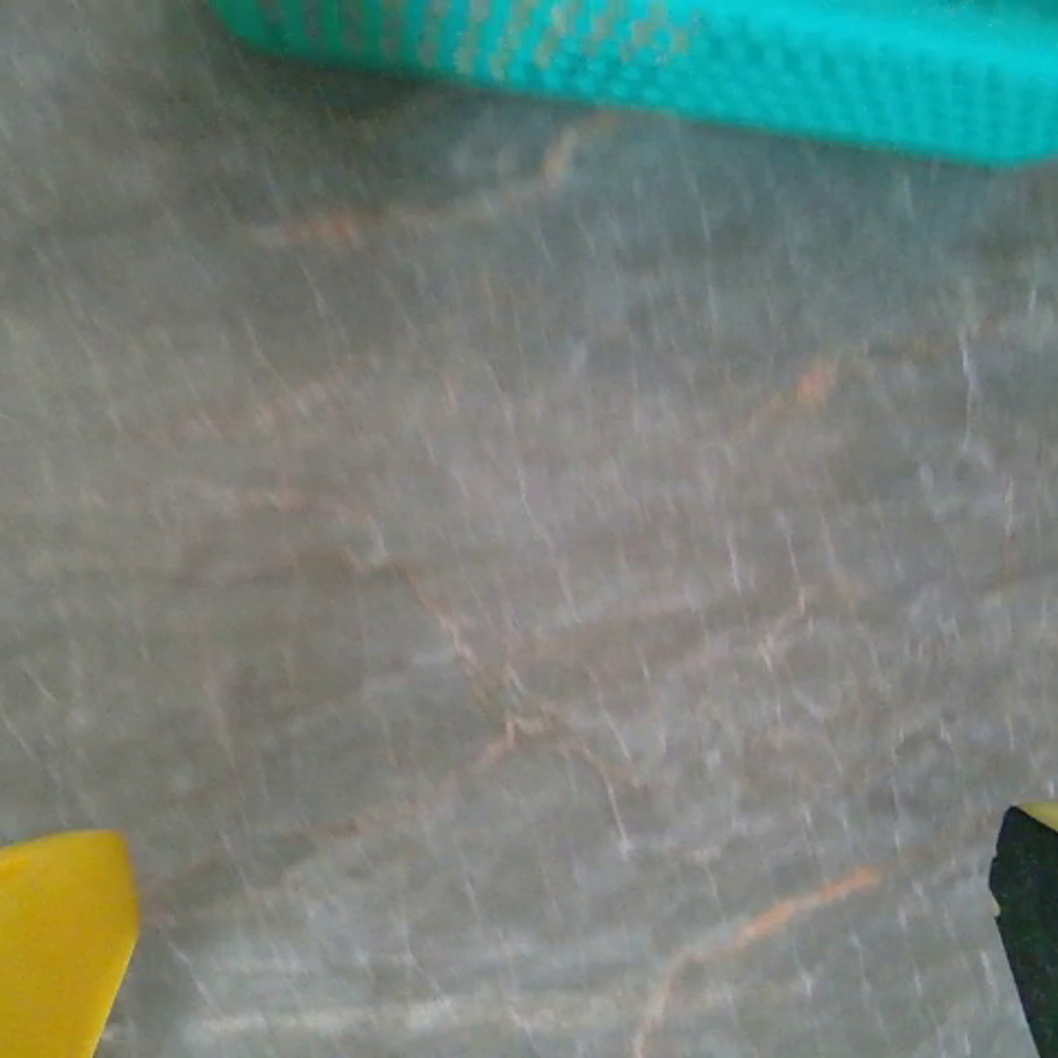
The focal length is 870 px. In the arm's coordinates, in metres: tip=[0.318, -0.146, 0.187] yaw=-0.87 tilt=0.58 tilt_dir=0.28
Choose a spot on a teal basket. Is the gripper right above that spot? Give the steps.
Teal basket: at (1012, 100)
Where the gripper would land: (418, 686)
Gap right in the image ≈ 0.157 m
Gap up in the image ≈ 0.163 m
Image right, in the arm's axes = (cos(yaw), sin(yaw)) = (cos(-0.87), sin(-0.87)) = (0.645, -0.764)
Image up, in the arm's axes = (-sin(yaw), cos(yaw)) = (0.764, 0.645)
Move = gap right × image right + gap up × image up = 0.157 × (0.645, -0.764) + 0.163 × (0.764, 0.645) = (0.226, -0.015) m
New position = tip + move = (0.318, -0.146) + (0.226, -0.015) = (0.544, -0.161) m
Length of the move = √(0.226² + (-0.015)²) = 0.226 m
Lined up (within 0.02 m)? 0.226 ≥ 0.02, so no
